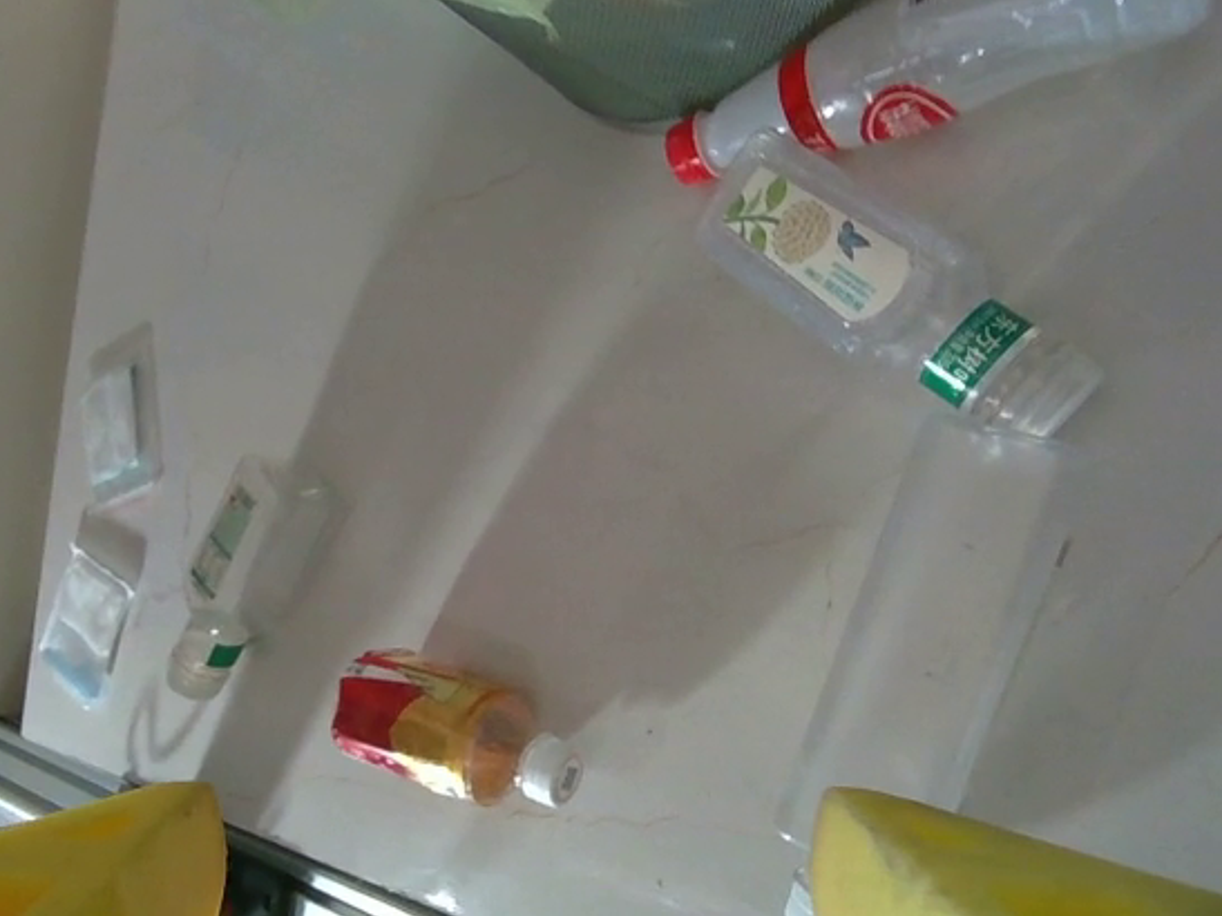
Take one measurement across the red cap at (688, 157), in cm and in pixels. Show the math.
Real span ≈ 2.8 cm
Endpoints: (677, 126), (697, 183)
Span in the image = √((697 − 677)² + (183 − 126)²) = 60 px
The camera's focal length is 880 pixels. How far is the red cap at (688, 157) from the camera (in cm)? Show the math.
Distance = focal length × real span / span in the image = 880 × 2.8 / 60 = 41.1 cm
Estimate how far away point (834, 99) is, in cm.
35.8
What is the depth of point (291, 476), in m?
0.563
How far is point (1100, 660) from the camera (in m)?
0.325
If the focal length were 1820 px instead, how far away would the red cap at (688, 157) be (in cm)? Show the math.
Distance = focal length × real span / span in the image = 1820 × 2.8 / 60 = 84.9 cm
